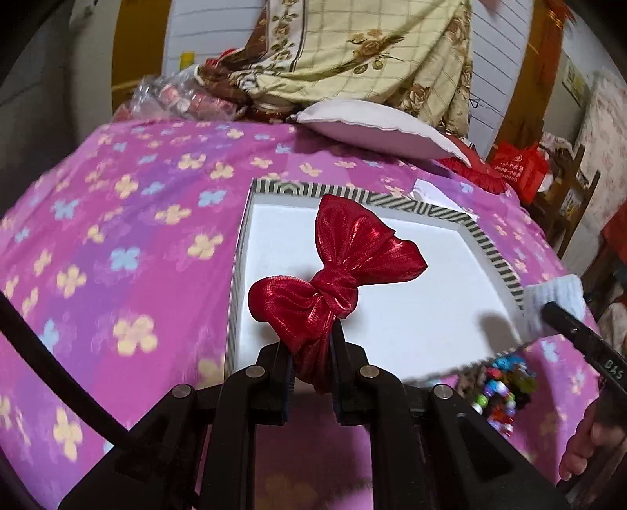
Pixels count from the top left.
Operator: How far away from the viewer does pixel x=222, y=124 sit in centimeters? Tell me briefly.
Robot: Estimated at 53.0 cm.
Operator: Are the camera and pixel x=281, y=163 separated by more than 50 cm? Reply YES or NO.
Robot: NO
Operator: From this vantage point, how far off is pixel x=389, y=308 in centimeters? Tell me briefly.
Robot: The camera is 21.2 cm from pixel x=389, y=308.
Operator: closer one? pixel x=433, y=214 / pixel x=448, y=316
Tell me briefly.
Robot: The nearer one is pixel x=448, y=316.
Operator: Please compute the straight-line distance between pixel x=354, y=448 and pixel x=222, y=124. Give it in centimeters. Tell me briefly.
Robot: Just about 69.1 cm.
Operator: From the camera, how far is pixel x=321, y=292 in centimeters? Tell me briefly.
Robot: It's roughly 10.9 cm from the lens.
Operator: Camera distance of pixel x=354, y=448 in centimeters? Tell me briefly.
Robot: 12.4 cm, roughly.
